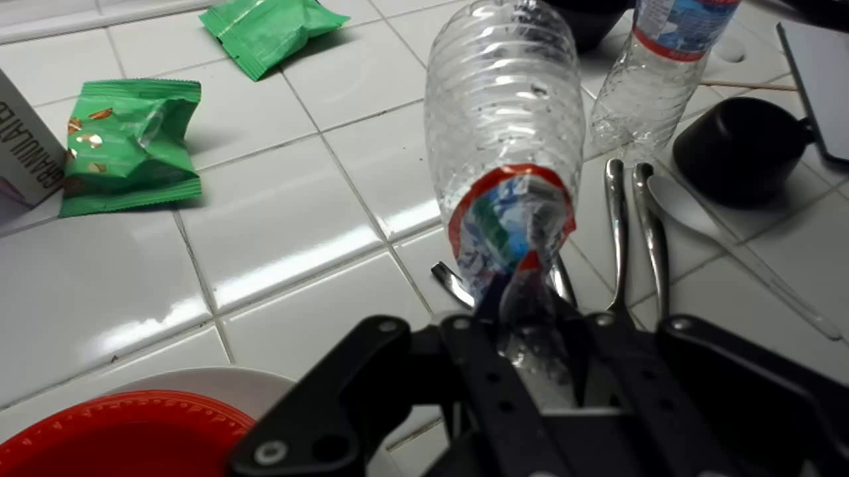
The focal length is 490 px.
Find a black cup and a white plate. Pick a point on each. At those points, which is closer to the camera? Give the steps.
Black cup: pixel (738, 150), depth: about 33.8 cm
White plate: pixel (246, 388), depth: about 24.0 cm
Compare the depths: 24.0 < 33.8
Closer: white plate
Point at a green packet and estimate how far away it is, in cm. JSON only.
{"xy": [128, 164], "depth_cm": 31.0}
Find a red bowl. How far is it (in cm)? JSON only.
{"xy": [142, 432], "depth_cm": 19.6}
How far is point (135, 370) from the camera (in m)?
0.262
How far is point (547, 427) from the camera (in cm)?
8.2
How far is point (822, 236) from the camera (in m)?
0.352
